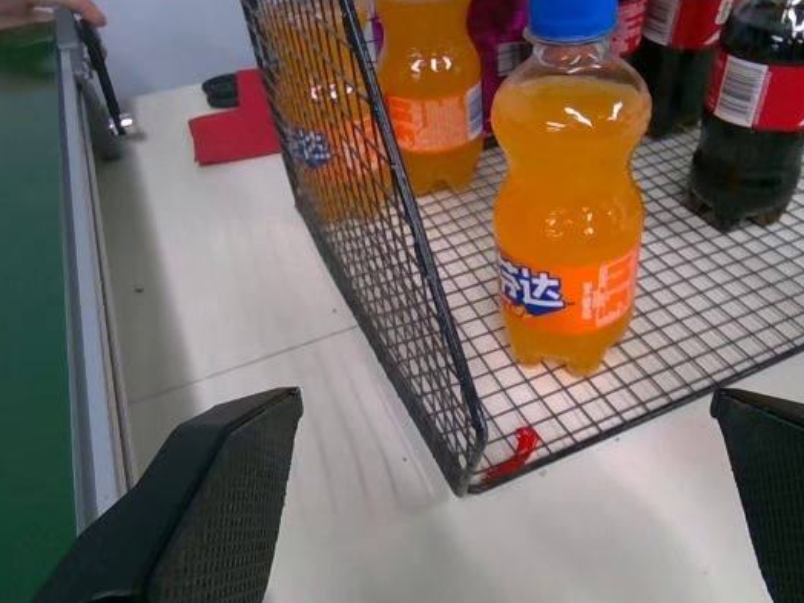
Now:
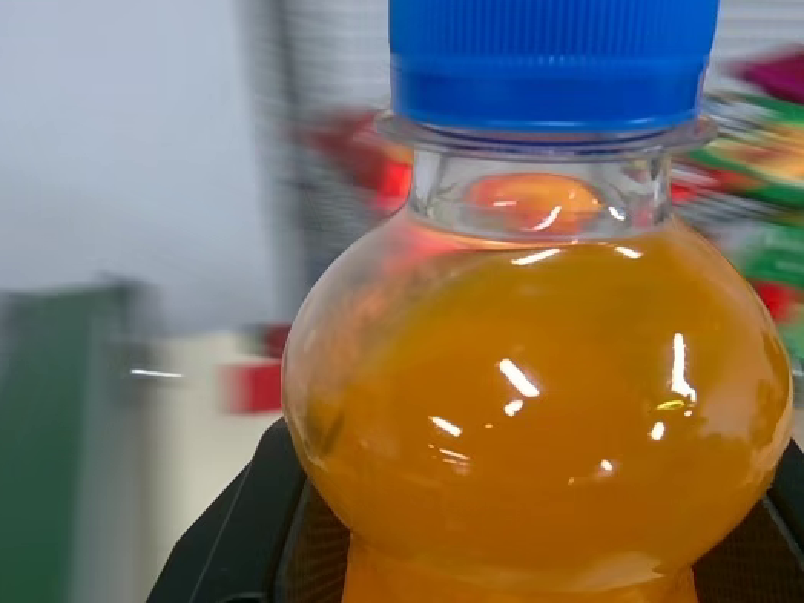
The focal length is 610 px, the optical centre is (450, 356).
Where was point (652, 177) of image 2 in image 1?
moved
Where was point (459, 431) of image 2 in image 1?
out of view
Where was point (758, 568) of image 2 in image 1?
on the gripper
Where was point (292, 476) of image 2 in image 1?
on the gripper
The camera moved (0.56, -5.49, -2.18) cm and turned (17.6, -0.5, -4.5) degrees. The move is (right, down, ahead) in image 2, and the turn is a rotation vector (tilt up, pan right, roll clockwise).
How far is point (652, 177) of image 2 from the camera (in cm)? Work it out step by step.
Same point in image 1: it moved, so can't triangulate
Estimated depth ≈ 6.3 cm
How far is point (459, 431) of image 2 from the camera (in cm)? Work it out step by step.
Same point in image 1: out of view, so can't triangulate
Estimated depth ≈ 5.9 cm
